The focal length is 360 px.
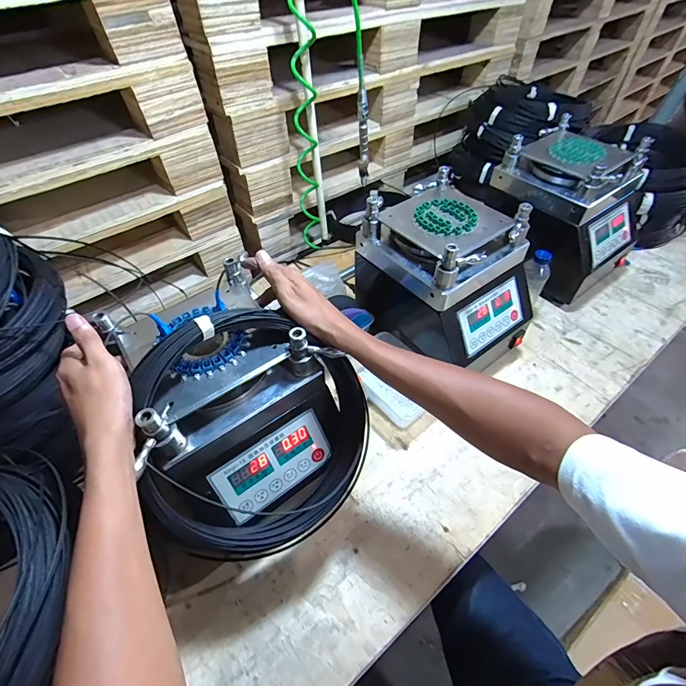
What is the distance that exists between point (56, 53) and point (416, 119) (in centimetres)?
97.1

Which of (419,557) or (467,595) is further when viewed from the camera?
(467,595)

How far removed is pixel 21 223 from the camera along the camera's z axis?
2.513 ft

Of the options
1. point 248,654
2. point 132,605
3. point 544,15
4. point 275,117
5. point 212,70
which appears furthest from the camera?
point 544,15

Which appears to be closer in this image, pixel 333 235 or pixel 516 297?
pixel 516 297

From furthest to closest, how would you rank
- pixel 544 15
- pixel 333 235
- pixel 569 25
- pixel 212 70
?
1. pixel 569 25
2. pixel 544 15
3. pixel 333 235
4. pixel 212 70

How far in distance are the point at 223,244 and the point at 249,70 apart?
1.304ft

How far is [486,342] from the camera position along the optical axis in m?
0.645

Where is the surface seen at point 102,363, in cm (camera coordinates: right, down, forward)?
(-23.9, 2.1, 36.2)

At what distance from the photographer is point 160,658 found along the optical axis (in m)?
0.243

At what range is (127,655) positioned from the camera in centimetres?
23.2

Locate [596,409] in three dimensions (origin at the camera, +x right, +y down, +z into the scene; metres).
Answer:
(0.486, 0.127, 0.695)

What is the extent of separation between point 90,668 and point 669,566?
0.362 m

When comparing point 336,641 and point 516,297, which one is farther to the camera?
point 516,297

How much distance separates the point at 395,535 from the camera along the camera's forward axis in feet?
1.819

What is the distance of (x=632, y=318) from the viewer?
848 millimetres

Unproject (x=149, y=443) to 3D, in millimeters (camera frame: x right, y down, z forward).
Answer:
(-192, 100, 360)

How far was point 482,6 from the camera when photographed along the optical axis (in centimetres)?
112.7

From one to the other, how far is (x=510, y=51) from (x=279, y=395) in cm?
148.0

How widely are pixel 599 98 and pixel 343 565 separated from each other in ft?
9.112

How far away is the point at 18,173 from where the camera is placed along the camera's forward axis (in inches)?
25.84

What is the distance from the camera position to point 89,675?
0.218 metres

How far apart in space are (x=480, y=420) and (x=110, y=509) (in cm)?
33.2
